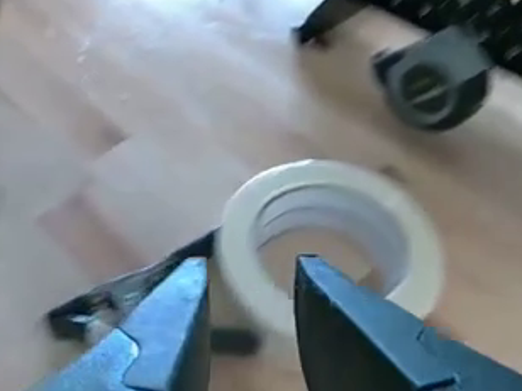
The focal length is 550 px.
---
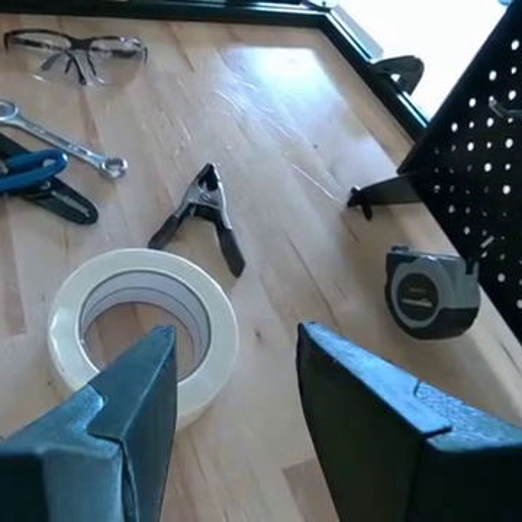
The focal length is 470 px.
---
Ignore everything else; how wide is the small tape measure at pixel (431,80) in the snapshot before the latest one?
Around 6.6 centimeters.
